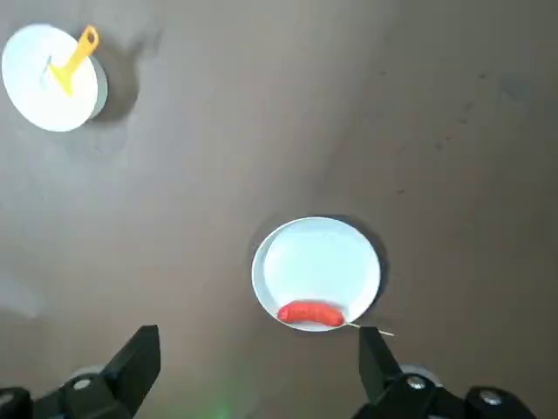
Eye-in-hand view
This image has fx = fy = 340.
What does the sausage measure across (cm)?
3.0
How much does the sausage measure along its longest side (cm)?
9.4
Quick one: depth of the bowl (cm)?
44.2
What's the z-distance of the plate from the camera (cm)?
49.6
how far away is the sausage from the camera in this shot
Answer in cm.
49.5
